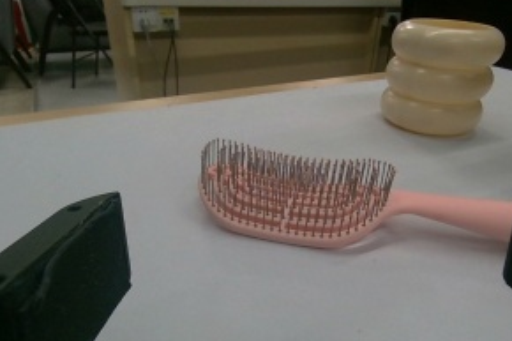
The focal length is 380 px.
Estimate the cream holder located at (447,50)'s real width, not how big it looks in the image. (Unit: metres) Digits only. 0.100
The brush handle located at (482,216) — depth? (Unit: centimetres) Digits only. 22.1
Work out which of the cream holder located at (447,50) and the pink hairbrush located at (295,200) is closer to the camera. pink hairbrush
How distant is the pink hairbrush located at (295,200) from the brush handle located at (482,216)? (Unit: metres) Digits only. 0.110
